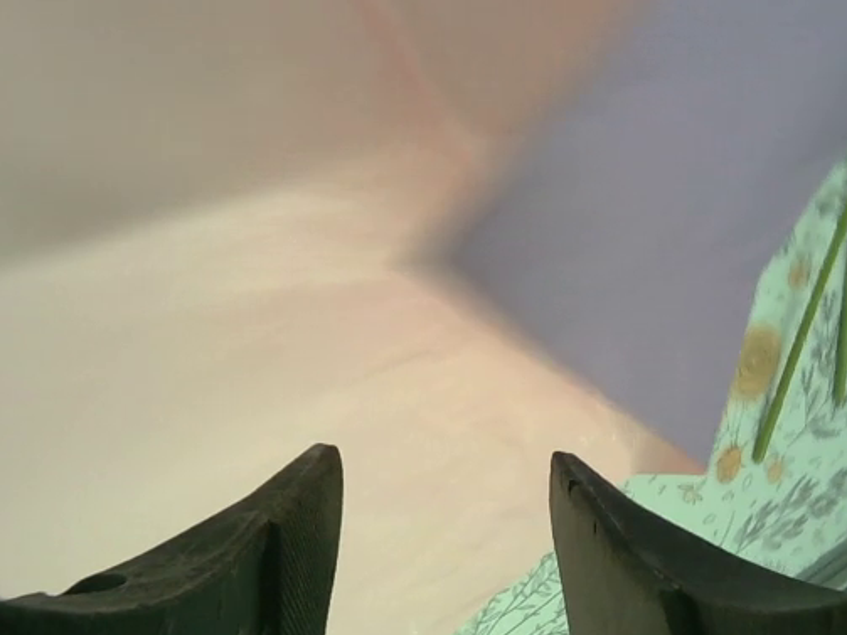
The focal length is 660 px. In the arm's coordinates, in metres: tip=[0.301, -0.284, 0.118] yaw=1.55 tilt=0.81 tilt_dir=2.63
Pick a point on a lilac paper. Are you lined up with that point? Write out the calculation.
Lilac paper: pixel (625, 243)
Spot straight below the gripper: (319, 384)
Gap right in the image ~ 0.140 m
Gap up in the image ~ 0.052 m
Image right, in the arm's axes = (cos(yaw), sin(yaw)) = (cos(1.55), sin(1.55)) = (0.021, 1.000)
Image up, in the arm's axes = (-sin(yaw), cos(yaw)) = (-1.000, 0.021)
Move = gap right * image right + gap up * image up = 0.140 * (0.021, 1.000) + 0.052 * (-1.000, 0.021) = (-0.049, 0.141) m
New position = tip + move = (0.301, -0.284) + (-0.049, 0.141) = (0.252, -0.143) m
Distance to move = sqrt((-0.049)**2 + 0.141**2) = 0.149 m
Lined up (within 0.02 m)? 0.149 >= 0.02, so no
